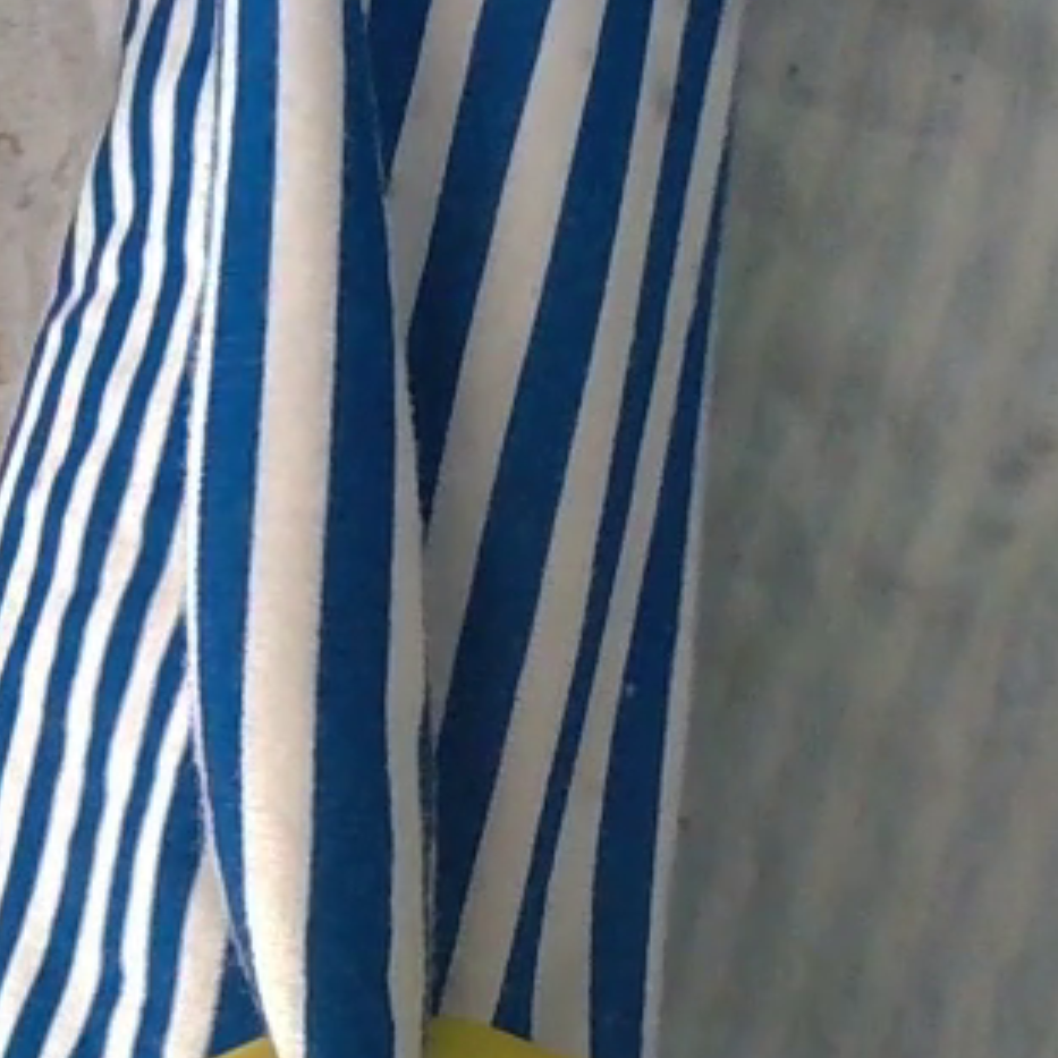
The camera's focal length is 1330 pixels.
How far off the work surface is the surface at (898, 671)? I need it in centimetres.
approx. 0.0 centimeters
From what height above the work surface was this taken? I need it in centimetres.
approx. 15.4 centimeters
